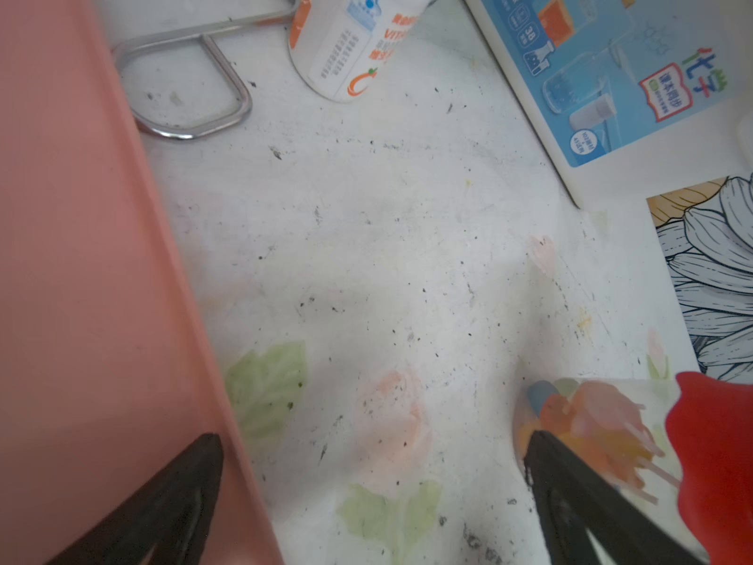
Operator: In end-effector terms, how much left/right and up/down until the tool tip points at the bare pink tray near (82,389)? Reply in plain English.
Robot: 85 millimeters left and 19 millimeters up to line up with the bare pink tray.
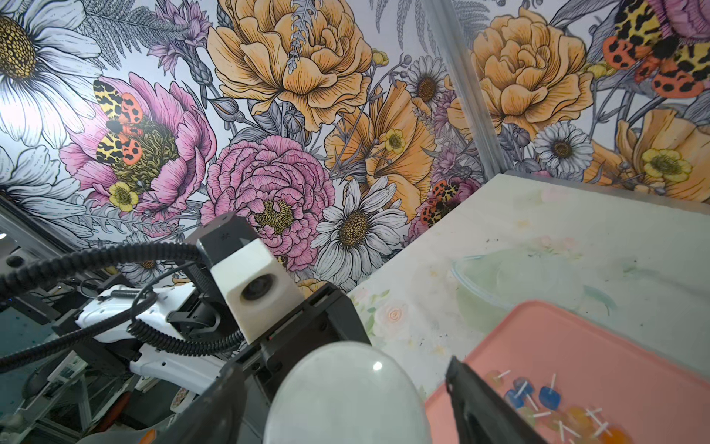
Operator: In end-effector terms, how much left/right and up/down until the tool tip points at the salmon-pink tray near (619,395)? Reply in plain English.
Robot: 319 millimeters right and 202 millimeters down to line up with the salmon-pink tray.
